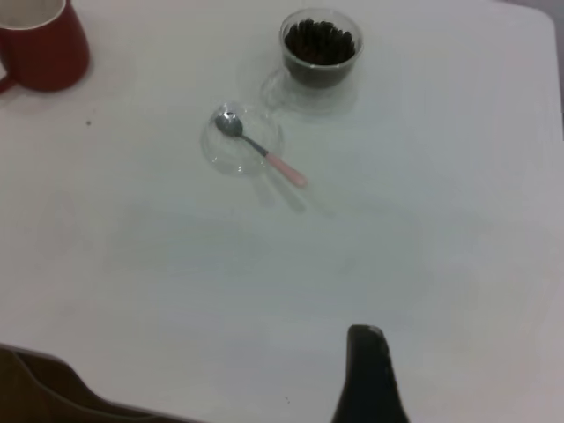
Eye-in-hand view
Q: For this image, is the spot at pixel column 15, row 322 less than 600 millimeters away from the camera?
A: yes
Q: Compare the depth of the spot at pixel column 383, row 122 and the spot at pixel column 192, row 411; which is closer to the camera?
A: spot at pixel column 192, row 411
Q: Quick check: how far is the spot at pixel column 15, row 322 from the spot at pixel column 43, row 152, in millimetres? Just the number.
A: 178
